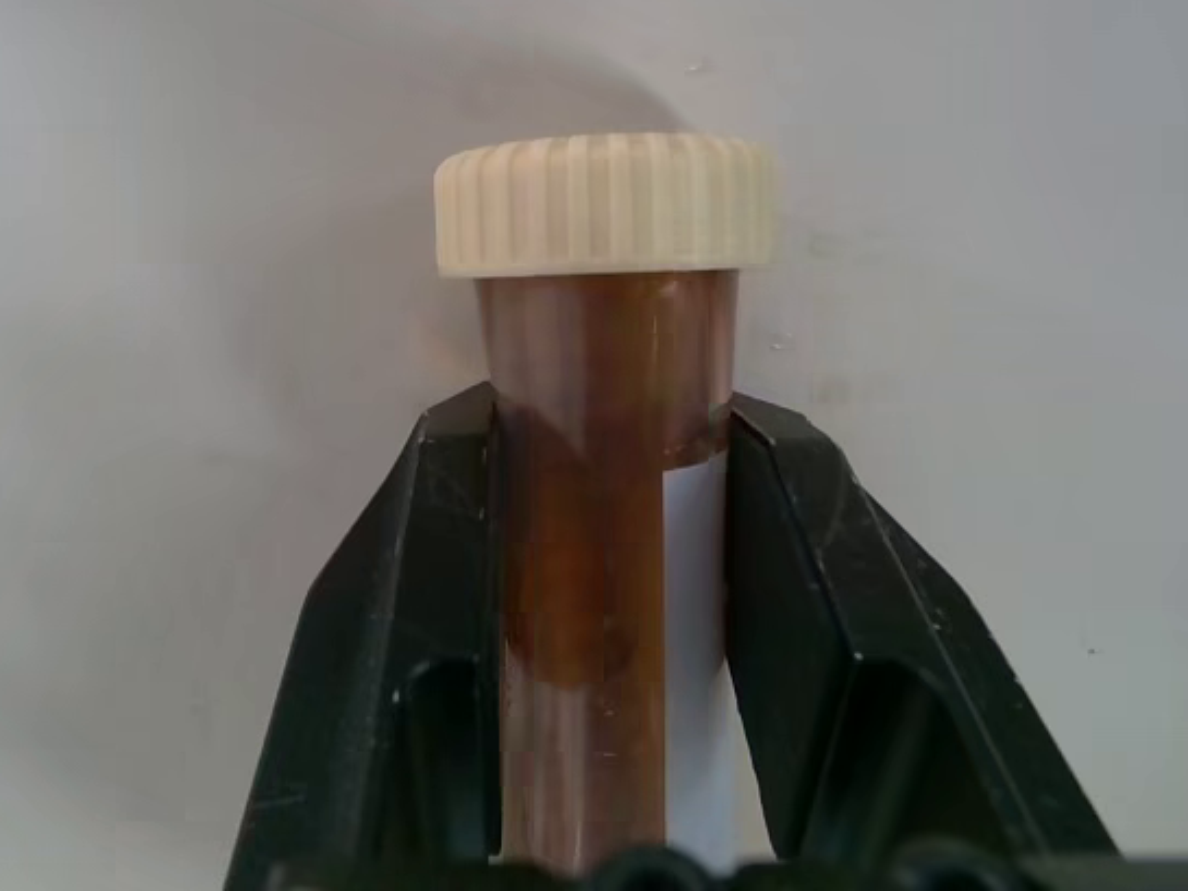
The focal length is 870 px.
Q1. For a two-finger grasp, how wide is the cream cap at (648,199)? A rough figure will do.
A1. 0.01 meters

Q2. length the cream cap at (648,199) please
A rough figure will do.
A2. 0.03 meters

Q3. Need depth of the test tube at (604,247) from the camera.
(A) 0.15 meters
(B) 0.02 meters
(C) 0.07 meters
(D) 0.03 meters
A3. C

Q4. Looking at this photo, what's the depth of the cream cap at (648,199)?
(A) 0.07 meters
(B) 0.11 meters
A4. A

